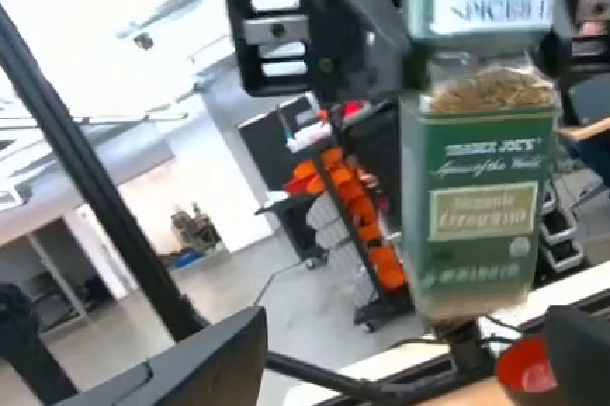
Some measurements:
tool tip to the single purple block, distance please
This photo doesn't show any single purple block.
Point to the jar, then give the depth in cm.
x=479, y=173, 12.5 centimetres
